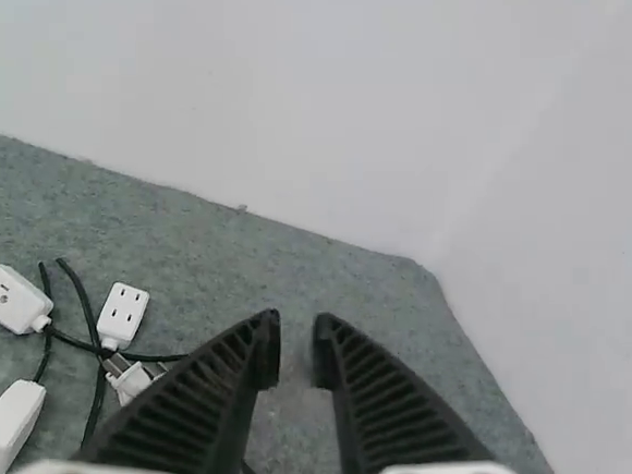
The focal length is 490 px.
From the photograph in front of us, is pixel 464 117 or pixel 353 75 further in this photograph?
pixel 464 117

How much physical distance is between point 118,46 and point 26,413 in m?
0.367

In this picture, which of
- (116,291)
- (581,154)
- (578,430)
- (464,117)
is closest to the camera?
(116,291)

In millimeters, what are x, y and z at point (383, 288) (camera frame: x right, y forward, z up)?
(89, 654, -68)

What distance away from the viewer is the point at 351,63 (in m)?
0.565

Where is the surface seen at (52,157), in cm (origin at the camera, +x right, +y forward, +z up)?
(-28.5, 53.7, 8.6)

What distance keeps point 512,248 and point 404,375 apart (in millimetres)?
591

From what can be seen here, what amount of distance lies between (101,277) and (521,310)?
47.5cm

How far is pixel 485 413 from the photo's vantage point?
54.1cm

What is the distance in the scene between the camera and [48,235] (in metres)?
0.440

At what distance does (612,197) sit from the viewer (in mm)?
533

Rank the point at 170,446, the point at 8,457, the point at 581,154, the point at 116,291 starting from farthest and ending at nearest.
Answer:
the point at 581,154
the point at 116,291
the point at 8,457
the point at 170,446

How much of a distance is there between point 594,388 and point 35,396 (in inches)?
19.74

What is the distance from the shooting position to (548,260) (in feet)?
1.924

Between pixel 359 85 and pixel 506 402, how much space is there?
412 mm

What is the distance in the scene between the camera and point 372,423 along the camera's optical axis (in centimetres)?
9.0

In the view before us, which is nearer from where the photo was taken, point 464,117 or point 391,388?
point 391,388

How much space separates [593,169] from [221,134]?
433 mm

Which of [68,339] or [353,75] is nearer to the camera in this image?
[68,339]

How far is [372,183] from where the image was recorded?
675 millimetres

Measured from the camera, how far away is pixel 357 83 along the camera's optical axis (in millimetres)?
581

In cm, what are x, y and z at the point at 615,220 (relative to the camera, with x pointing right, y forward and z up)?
(32.0, 52.5, 1.8)

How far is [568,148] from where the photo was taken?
0.598 metres
